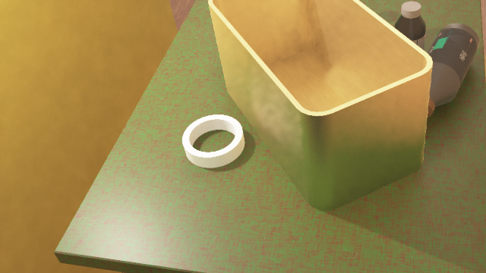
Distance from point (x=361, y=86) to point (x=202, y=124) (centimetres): 26.8
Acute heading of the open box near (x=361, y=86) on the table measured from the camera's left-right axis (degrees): 66
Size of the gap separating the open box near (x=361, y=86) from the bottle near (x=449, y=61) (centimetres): 2.6
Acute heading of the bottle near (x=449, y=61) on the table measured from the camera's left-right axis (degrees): 60
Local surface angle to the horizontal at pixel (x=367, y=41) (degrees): 90
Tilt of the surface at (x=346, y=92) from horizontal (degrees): 0
